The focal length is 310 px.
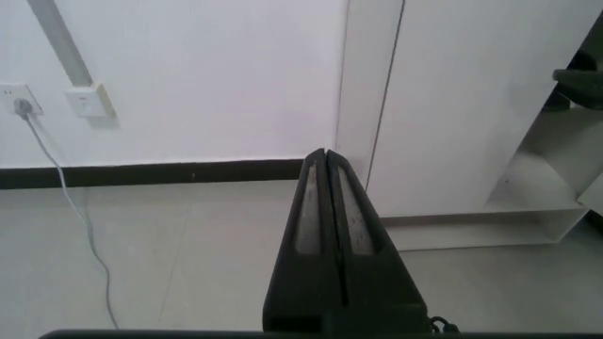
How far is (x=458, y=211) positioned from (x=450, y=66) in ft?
1.21

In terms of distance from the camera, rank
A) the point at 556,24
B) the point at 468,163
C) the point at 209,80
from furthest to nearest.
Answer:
the point at 209,80 > the point at 468,163 > the point at 556,24

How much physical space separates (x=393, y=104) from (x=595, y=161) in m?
0.55

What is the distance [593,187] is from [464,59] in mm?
504

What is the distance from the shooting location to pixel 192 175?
2.970 feet

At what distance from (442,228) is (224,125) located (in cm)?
65.1

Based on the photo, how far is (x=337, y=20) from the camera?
26.61 inches

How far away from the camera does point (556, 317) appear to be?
70.2cm

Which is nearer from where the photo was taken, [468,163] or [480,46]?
[480,46]

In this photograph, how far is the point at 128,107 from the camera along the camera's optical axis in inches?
30.17

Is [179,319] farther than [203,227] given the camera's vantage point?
No

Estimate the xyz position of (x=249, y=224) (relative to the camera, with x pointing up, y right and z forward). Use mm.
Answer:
(-142, -136, 840)

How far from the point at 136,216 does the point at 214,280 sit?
30.4 centimetres

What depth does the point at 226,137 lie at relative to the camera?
84.6cm

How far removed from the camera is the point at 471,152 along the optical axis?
0.57m

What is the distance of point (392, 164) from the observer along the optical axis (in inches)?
22.86

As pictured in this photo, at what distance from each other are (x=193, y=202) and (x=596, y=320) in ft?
3.42

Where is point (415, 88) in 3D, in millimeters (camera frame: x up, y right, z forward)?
(132, 182, 477)

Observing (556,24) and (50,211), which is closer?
(556,24)

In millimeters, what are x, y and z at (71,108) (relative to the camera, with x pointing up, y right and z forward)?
(158, -562, 753)

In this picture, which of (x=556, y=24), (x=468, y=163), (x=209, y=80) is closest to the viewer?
(x=556, y=24)

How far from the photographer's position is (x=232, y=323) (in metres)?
0.66

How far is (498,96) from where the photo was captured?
1.638 feet
